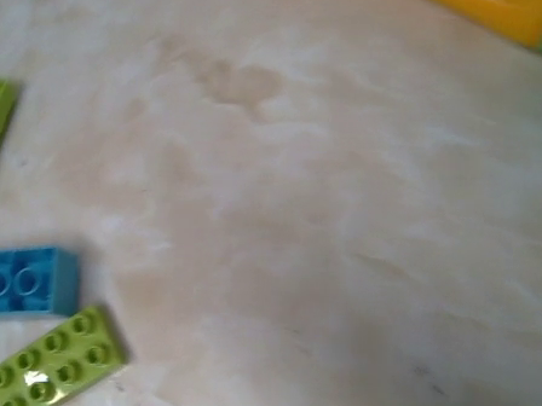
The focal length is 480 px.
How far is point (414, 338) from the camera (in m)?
0.193
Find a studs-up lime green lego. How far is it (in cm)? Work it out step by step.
Pixel: (80, 352)
Edge pixels: (39, 340), (73, 394)
Size in the image = √((73 − 39)² + (394 − 340)²) = 64 px
Real size ≈ 3.0 cm
Distance from the camera = focal length × real size ÷ size in the image = 480 × 3.0 ÷ 64 = 22.5 cm
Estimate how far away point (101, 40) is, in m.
0.271
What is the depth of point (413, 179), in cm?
20.7
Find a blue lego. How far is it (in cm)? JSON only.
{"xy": [10, 284], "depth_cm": 22.5}
